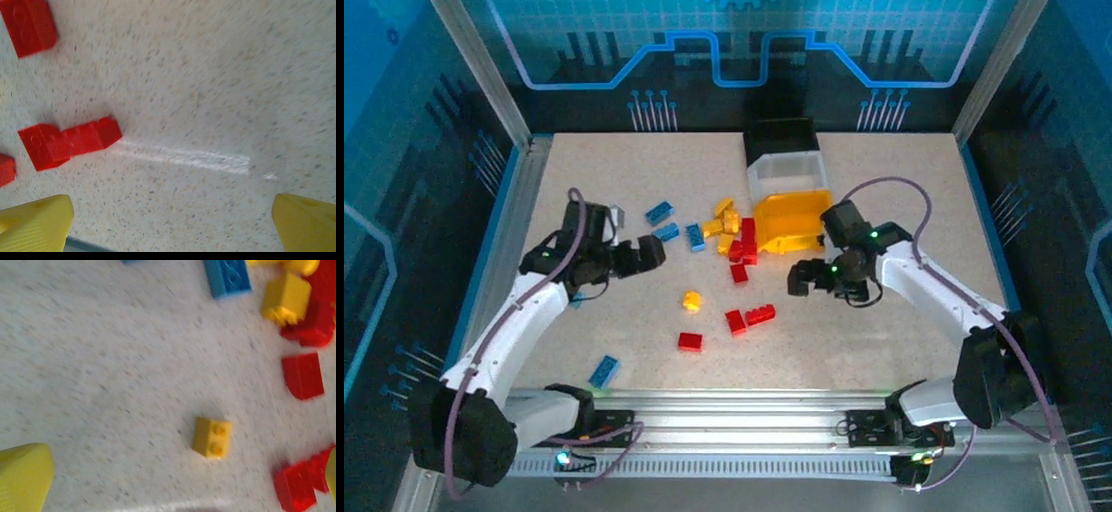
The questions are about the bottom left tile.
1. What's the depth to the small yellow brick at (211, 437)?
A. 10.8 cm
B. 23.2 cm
B
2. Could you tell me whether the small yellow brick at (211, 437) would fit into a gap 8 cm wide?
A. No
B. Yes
B
